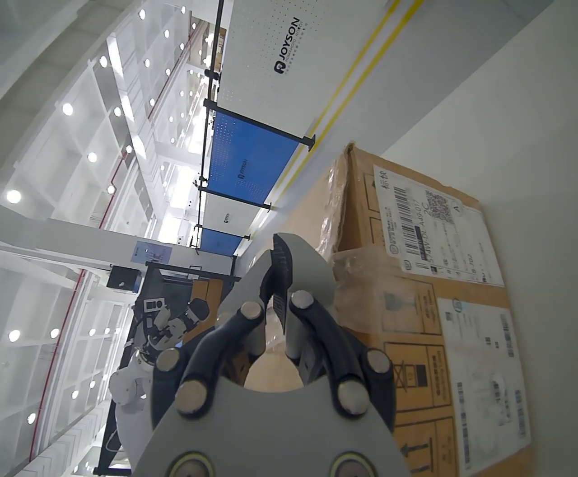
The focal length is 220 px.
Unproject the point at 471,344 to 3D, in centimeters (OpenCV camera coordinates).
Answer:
(11.5, 6.1, 11.8)

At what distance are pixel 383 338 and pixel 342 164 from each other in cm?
10.9

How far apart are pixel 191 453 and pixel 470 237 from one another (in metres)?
0.204

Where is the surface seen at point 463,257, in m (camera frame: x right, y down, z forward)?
(0.130, 0.012, 0.143)

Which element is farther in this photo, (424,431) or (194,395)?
(424,431)

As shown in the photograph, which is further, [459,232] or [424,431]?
[459,232]

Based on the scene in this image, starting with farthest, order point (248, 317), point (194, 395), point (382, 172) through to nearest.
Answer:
point (382, 172) > point (248, 317) > point (194, 395)

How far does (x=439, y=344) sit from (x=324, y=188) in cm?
12.3

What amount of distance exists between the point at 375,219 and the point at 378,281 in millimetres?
36

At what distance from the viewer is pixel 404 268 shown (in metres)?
0.118

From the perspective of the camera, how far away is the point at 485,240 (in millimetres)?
164

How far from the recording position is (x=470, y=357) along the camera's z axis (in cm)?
11.5

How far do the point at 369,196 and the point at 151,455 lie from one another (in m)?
0.139

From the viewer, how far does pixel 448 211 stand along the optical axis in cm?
15.6

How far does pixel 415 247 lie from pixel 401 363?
6.5cm

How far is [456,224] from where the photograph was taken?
0.154m

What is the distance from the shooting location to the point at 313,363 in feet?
0.247

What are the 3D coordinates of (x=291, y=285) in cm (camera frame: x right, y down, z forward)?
(0.6, 2.0, 9.4)

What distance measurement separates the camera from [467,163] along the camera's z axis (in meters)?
0.226

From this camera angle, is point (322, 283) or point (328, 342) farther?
point (322, 283)

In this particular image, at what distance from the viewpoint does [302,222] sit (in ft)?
0.645

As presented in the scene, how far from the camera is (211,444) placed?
0.048m

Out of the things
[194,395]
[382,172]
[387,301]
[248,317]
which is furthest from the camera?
[382,172]
